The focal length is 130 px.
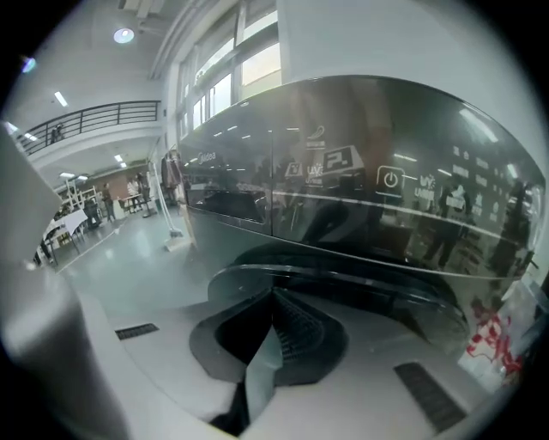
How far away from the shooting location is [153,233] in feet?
5.764

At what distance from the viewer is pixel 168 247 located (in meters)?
1.328

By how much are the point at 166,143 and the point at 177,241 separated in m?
3.332

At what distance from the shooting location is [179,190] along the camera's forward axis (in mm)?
3164

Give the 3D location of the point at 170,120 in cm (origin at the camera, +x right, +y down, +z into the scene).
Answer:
(-294.2, -292.5, 258.0)

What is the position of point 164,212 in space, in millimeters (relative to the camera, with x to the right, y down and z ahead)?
(-1304, -123, 1302)

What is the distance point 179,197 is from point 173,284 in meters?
3.216

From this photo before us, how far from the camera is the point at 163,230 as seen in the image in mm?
1839

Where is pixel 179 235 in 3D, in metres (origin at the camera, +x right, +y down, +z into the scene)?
(-1.177, 0.164, 1.443)

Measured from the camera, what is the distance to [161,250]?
1317 mm

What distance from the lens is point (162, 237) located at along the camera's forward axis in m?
1.614

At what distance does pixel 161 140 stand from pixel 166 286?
4.507 m

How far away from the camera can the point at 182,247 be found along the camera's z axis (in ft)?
4.517

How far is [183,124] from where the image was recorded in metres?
2.561

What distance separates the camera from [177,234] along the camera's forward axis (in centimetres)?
142.8
